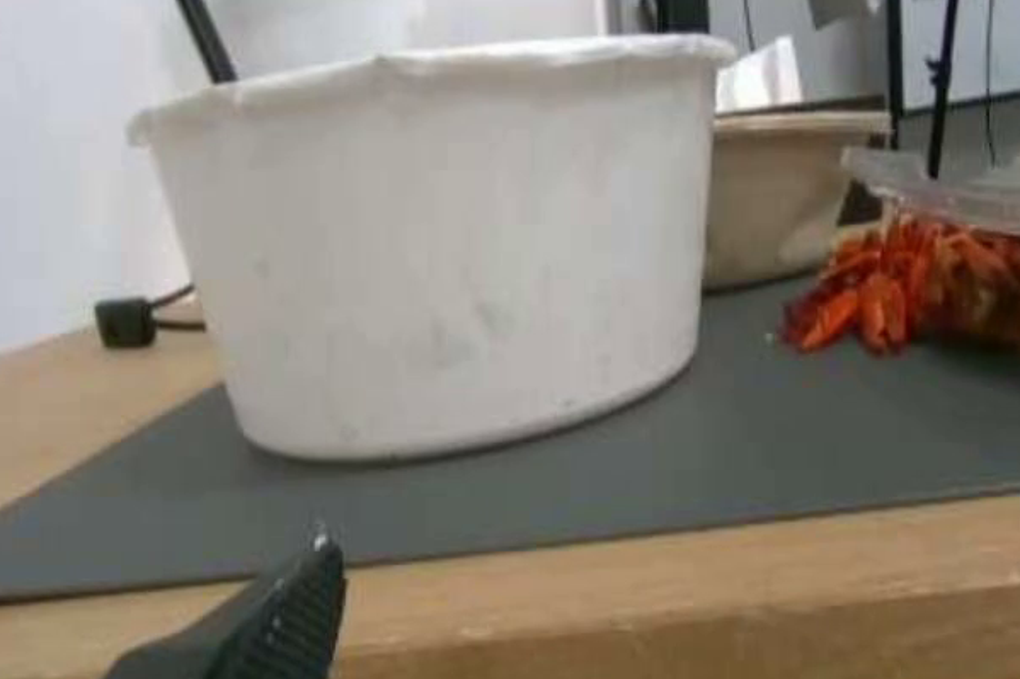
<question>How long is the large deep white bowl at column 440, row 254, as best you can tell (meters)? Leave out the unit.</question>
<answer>0.185</answer>
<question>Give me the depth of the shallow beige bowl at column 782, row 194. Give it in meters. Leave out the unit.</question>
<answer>0.460</answer>
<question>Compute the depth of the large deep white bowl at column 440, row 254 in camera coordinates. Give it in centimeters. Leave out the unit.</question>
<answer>25.0</answer>
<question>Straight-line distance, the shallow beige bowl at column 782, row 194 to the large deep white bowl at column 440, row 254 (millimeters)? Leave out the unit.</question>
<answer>264</answer>
